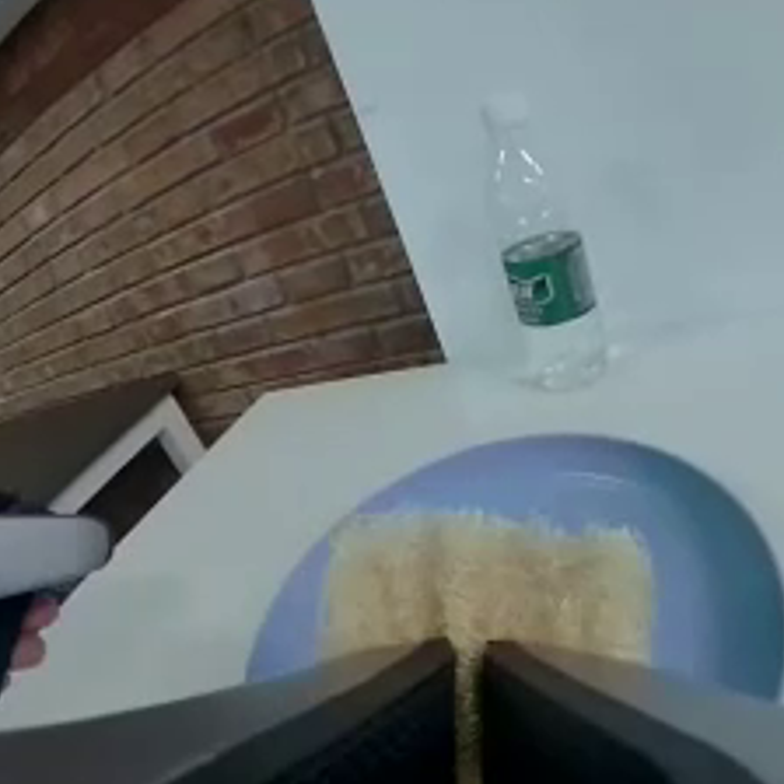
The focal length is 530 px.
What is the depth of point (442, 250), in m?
0.485
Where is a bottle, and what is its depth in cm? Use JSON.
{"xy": [544, 257], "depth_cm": 36.5}
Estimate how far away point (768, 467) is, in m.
0.282
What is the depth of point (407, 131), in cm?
43.5
